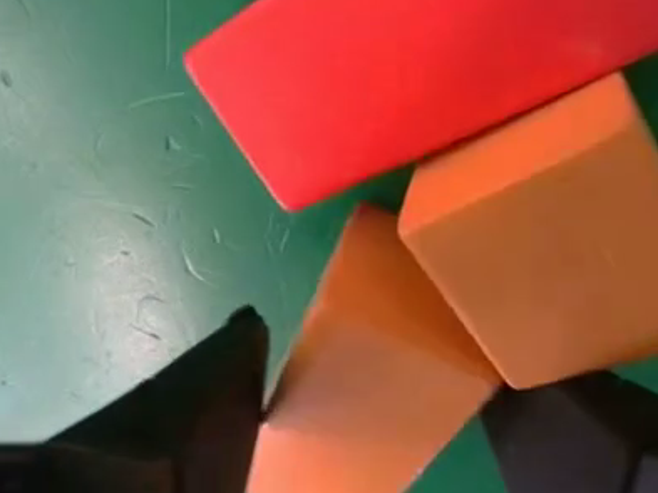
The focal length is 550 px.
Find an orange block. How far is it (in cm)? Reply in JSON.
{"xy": [359, 418], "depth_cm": 8.8}
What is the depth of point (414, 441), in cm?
8.9
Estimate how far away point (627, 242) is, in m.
0.06
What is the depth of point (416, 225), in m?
0.07
